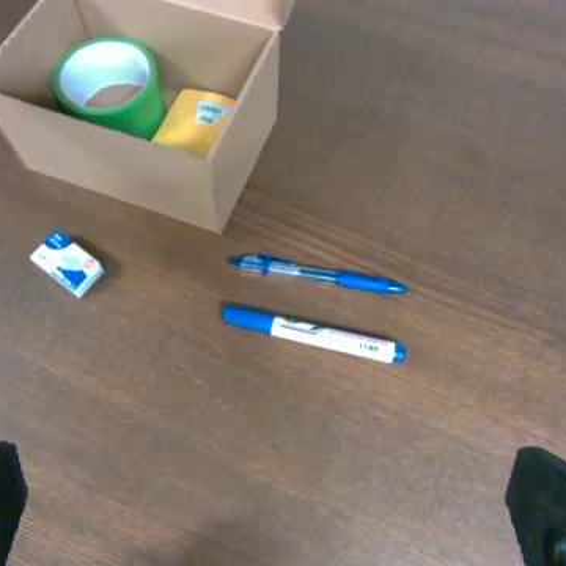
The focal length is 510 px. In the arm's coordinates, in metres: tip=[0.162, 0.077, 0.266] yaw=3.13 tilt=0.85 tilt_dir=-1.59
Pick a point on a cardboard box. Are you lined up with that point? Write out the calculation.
Cardboard box: pixel (211, 38)
Spot straight below the gripper: (264, 499)
Gap right in the picture ≈ -0.048 m
Gap up in the picture ≈ 0.357 m
Picture right, in the arm's axes = (cos(yaw), sin(yaw)) = (cos(3.13), sin(3.13)) = (-1.000, 0.012)
Picture up, in the arm's axes = (-sin(yaw), cos(yaw)) = (-0.012, -1.000)
Move = gap right × picture right + gap up × picture up = -0.048 × (-1.000, 0.012) + 0.357 × (-0.012, -1.000) = (0.044, -0.358) m
New position = tip + move = (0.162, 0.077) + (0.044, -0.358) = (0.206, -0.281) m
Distance to move = √(0.044² + (-0.358)²) = 0.361 m
Lined up (within 0.02 m)? 0.361 ≥ 0.02, so no
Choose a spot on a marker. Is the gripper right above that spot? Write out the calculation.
Marker: pixel (323, 337)
Spot straight below the gripper: (264, 499)
Gap right in the picture ≈ 0.043 m
Gap up in the picture ≈ 0.114 m
Picture right, in the arm's axes = (cos(yaw), sin(yaw)) = (cos(3.13), sin(3.13)) = (-1.000, 0.012)
Picture up, in the arm's axes = (-sin(yaw), cos(yaw)) = (-0.012, -1.000)
Move = gap right × picture right + gap up × picture up = 0.043 × (-1.000, 0.012) + 0.114 × (-0.012, -1.000) = (-0.044, -0.113) m
New position = tip + move = (0.162, 0.077) + (-0.044, -0.113) = (0.118, -0.036) m
Distance to move = √((-0.044)² + (-0.113)²) = 0.121 m
Lined up (within 0.02 m)? 0.121 ≥ 0.02, so no
